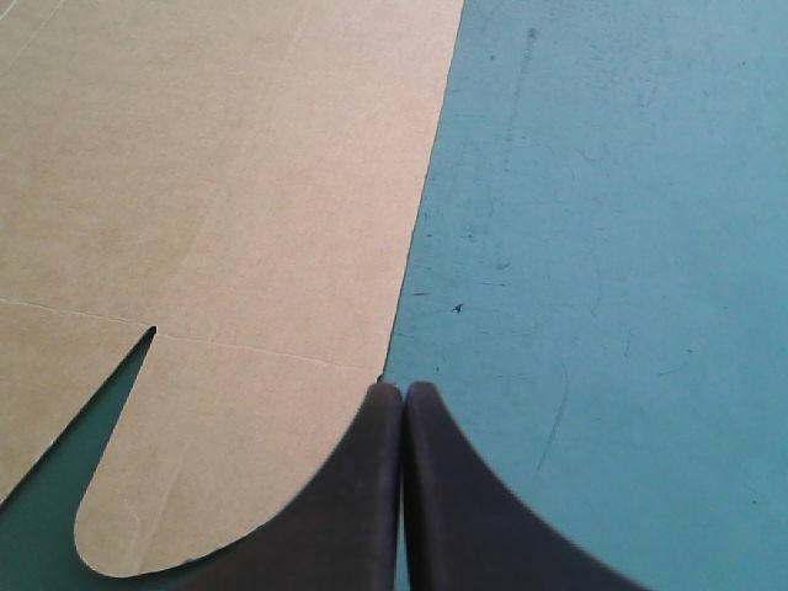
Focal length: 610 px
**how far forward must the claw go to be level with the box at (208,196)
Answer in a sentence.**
Measured along the approach axis, the fingertips are short of the box at (208,196) by 7.7 in.

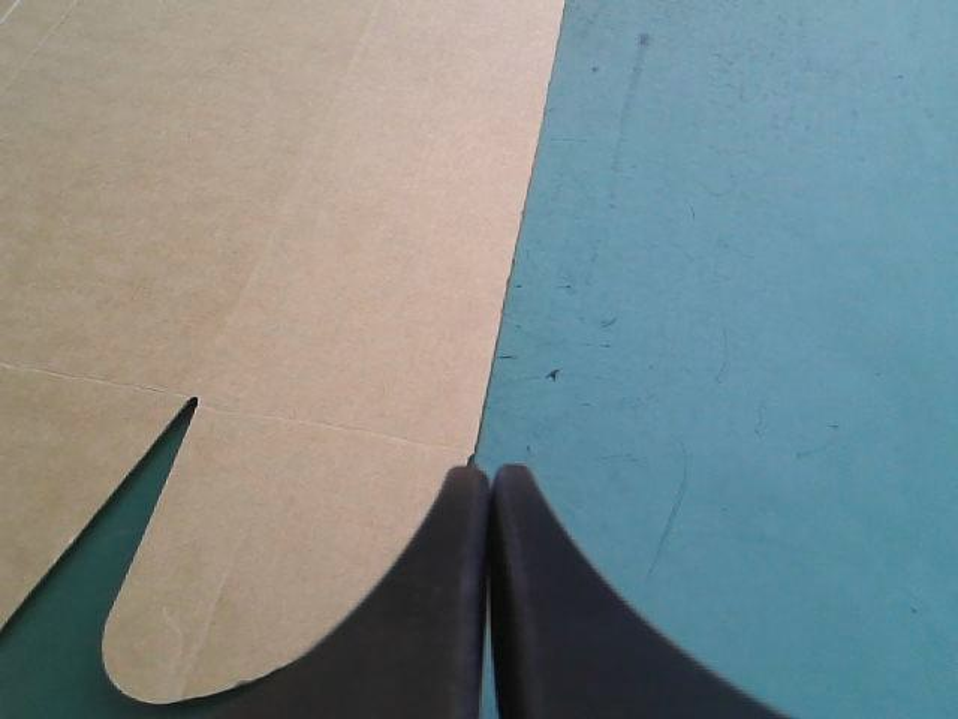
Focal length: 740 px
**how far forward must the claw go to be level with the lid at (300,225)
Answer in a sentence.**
Measured along the approach axis, the fingertips are short of the lid at (300,225) by 8.0 in.

